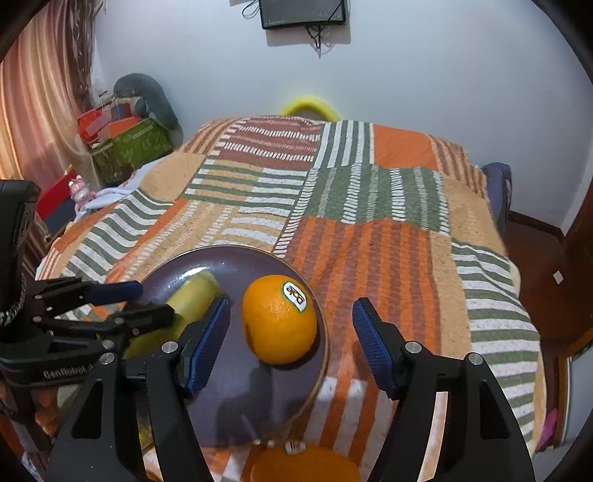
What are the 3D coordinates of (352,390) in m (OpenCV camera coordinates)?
(0.047, 0.108, 0.143)

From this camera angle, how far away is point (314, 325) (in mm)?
147

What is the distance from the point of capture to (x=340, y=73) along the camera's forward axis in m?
0.850

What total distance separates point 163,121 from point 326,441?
1.634 m

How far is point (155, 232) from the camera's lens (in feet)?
0.941

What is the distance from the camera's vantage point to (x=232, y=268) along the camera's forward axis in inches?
8.67

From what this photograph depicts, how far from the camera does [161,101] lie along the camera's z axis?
3.464 feet

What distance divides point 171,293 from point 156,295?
17mm

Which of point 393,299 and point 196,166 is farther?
point 196,166

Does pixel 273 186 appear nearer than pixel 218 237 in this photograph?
No

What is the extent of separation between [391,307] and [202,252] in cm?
19.4

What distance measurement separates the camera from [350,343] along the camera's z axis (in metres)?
0.171

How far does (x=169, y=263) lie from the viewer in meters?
0.218

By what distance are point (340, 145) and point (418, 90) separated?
853 millimetres

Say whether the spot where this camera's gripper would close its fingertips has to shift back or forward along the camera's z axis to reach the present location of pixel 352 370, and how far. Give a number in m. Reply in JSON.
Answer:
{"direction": "forward", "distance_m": 0.025}

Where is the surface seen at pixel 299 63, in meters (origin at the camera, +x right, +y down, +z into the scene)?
(0.047, -0.893, 0.863)

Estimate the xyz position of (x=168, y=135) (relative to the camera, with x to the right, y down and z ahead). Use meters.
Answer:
(-0.859, -0.780, 1.321)

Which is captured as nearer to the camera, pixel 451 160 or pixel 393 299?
pixel 393 299

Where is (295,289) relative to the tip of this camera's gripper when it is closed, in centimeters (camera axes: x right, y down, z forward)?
(0.3, -0.8, 2.1)

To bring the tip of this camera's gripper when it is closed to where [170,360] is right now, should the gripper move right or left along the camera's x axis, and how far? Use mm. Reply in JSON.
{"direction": "left", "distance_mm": 42}

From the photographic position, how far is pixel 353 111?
0.979 metres

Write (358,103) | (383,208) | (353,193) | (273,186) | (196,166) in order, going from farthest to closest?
(358,103), (196,166), (273,186), (353,193), (383,208)

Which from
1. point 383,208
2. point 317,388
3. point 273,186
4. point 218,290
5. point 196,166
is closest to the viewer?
point 317,388

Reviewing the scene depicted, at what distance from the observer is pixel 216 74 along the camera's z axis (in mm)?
978

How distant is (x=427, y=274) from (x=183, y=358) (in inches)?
9.09

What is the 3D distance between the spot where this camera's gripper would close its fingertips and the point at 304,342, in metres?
0.031

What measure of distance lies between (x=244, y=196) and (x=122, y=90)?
1.548 m
